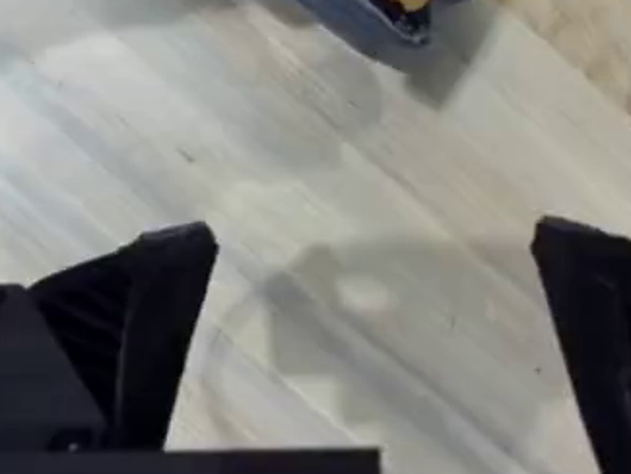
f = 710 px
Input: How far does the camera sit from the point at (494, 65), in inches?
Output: 17.9 inches or so.
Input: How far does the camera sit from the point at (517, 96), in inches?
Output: 17.9 inches or so.
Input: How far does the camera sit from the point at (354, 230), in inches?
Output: 18.2 inches or so.
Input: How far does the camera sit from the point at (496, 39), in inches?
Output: 17.9 inches or so.
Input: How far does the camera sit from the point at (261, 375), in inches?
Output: 18.5 inches or so.
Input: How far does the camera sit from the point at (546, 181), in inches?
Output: 18.0 inches or so.
